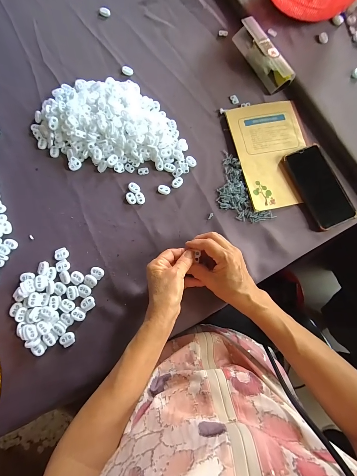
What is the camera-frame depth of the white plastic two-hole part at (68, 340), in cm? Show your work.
Edges: (60, 344), (74, 333)
Physical size across the line of sight ≈ 2.7 cm
Apparent size = √((74 − 60)² + (344 − 333)²) = 18 px
Focal length ≈ 220 px
Distance from the camera = focal length × physical size / apparent size = 220 × 2.7 / 18 = 33.0 cm
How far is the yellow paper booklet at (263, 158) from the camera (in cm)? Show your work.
Edges: (258, 104), (289, 206)
Physical size across the line of sight ≈ 19.9 cm
Apparent size = √((289 − 258)² + (206 − 104)²) = 107 px
Distance from the camera = focal length × physical size / apparent size = 220 × 19.9 / 107 = 40.9 cm
